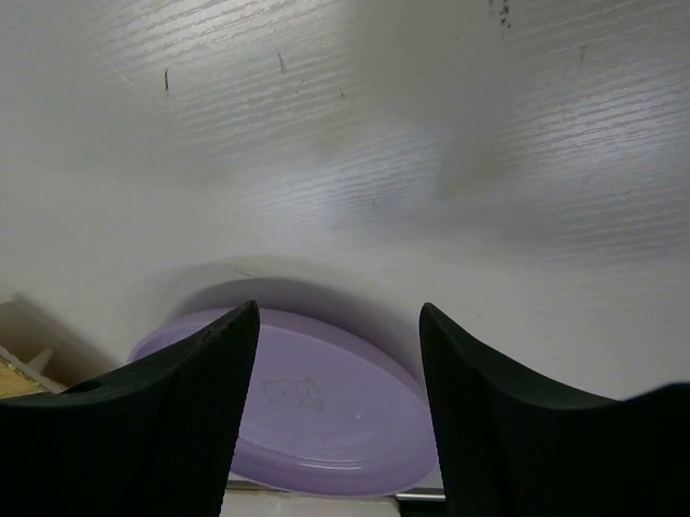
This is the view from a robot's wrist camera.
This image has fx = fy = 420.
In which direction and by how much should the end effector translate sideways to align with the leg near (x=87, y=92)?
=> This photo doesn't show any leg.
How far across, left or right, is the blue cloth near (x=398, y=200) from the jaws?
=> I don't see the blue cloth anywhere in the frame.
Find the plate and give the pixel.
=> (x=314, y=409)
